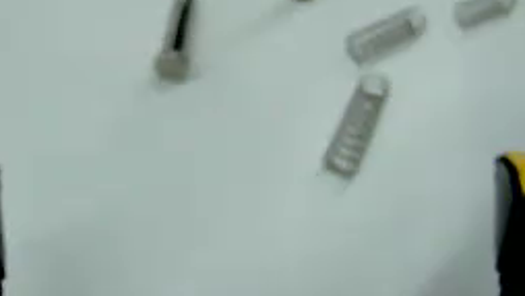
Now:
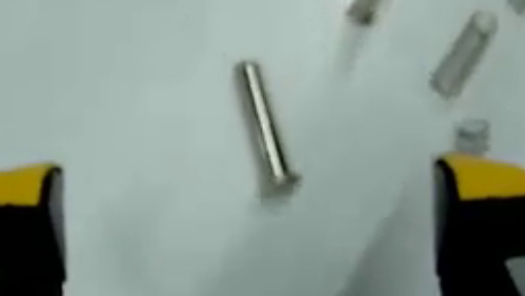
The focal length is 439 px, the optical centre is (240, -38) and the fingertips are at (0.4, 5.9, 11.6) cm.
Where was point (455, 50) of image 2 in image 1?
[377, 25]
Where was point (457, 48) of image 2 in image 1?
[380, 24]
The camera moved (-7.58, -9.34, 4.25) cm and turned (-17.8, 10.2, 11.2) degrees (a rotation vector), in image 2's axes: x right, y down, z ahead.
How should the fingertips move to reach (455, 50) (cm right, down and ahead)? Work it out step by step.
Same point in image 1: (377, 25)
Lens distortion: noticeable, but triangulation still works here
With the camera's turn undone = (377, 25) rotated by (17.8, -10.2, -11.2) degrees = (292, -132)
Disparity in y = -132 - 50 = -182 px
Pixels from centre = -132 - (-38) = -94 px
Depth = (focal length * move down - pixels from centre * move ahead) / disparity = (439 * (-9.34) - (-94) * 4.25) / (-182) = (-4100.26 - (-399.5)) / (-182) = -3700.76 / (-182) = 20.3 cm
Right of the camera ≈ 11.1 cm
Down from the camera ≈ 4.5 cm
From the fingertips = (right, down, depth) - fingertips = (11.1, 4.5, 20.3) - (0.4, 5.9, 11.6) = (10.7, -1.4, 8.7) cm
Would closing now pinch that exact spot? no
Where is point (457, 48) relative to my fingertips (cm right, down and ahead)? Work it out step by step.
Same point in image 1: (380, 24)
Lens distortion: noticeable, but triangulation still works here
With the camera's turn undone = (380, 24) rotated by (17.8, -10.2, -11.2) degrees = (295, -133)
Disparity in y = -133 - 48 = -181 px
Pixels from centre = -133 - (-38) = -95 px
Depth = (focal length * move down - pixels from centre * move ahead) / disparity = (439 * (-9.34) - (-95) * 4.25) / (-181) = (-4100.26 - (-403.75)) / (-181) = -3696.51 / (-181) = 20.4 cm
Right of the camera ≈ 11.2 cm
Down from the camera ≈ 4.5 cm
From the fingertips = (right, down, depth) - fingertips = (11.2, 4.5, 20.4) - (0.4, 5.9, 11.6) = (10.8, -1.4, 8.8) cm
Would closing now pinch that exact spot? no
